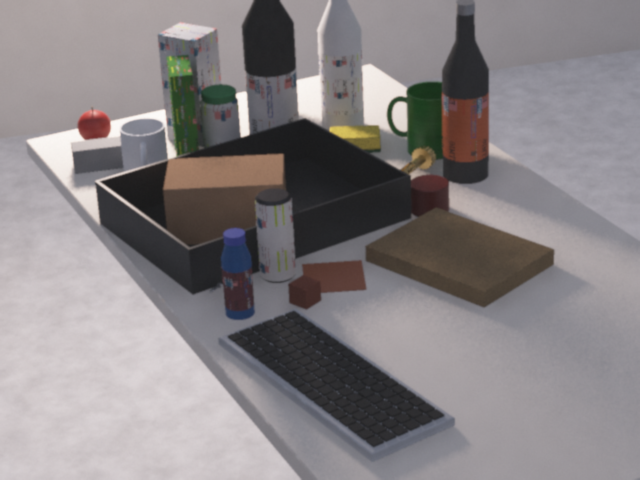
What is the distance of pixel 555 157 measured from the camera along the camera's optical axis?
474.7 centimetres

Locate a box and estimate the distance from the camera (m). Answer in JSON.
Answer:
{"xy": [460, 256], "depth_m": 2.390}

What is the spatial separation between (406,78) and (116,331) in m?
1.743

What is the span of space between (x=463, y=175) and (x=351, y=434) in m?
0.766

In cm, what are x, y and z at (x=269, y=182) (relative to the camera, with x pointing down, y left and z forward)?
(-8.8, 7.7, 247.6)

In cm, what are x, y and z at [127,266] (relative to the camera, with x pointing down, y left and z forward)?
(4.1, 29.7, 249.8)

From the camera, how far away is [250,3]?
199.63 inches

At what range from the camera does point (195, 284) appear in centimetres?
237.3

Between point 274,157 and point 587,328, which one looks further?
point 274,157

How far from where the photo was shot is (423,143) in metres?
2.753

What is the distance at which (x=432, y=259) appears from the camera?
2.385 metres

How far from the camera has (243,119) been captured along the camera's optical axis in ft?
9.705

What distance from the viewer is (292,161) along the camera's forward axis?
2773 millimetres

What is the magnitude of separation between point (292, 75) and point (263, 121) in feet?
0.305

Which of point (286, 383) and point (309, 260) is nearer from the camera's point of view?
point (286, 383)

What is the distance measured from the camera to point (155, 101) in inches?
202.07

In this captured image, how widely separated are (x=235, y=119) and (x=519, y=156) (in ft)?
6.996

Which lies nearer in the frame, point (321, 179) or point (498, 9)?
point (321, 179)
